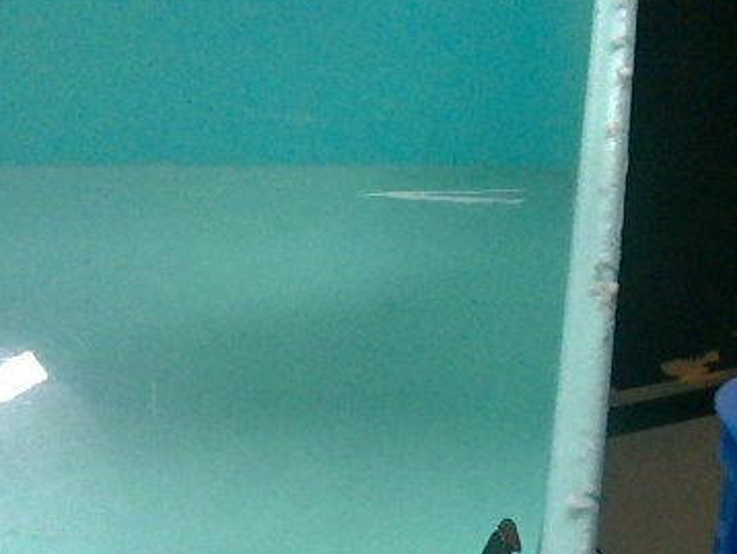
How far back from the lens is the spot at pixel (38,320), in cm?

About 20.4 cm from the camera.

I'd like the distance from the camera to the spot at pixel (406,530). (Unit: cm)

Around 16.4 cm.

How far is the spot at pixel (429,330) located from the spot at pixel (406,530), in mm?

The distance is about 45 mm.

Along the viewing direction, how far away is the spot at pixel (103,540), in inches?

6.9 in or so.

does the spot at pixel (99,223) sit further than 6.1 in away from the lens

Yes.

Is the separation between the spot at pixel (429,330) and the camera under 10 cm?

No.

